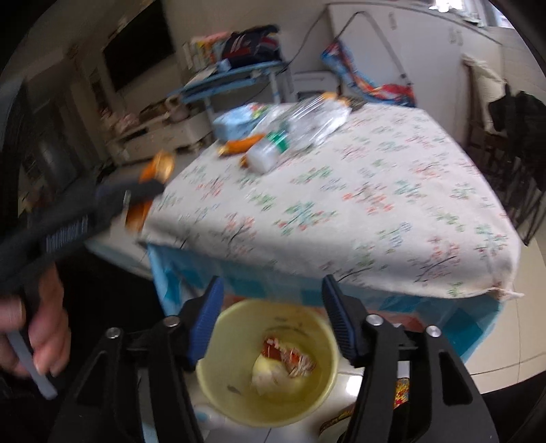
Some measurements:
How much distance separates the camera from the yellow bin located at [218, 401] (cm)? A rough figure will do. Answer in JSON.
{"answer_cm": 22}

Please compare the spot at [147, 79] and the spot at [449, 180] and say which is nearer to the camera. Answer in JSON.
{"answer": "spot at [449, 180]"}

Relative to the camera, is the spot at [393, 312] nearer than the spot at [184, 265]? Answer in JSON.
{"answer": true}

nearer the camera? the spot at [376, 155] or the spot at [417, 195]
Answer in JSON.
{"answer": "spot at [417, 195]"}

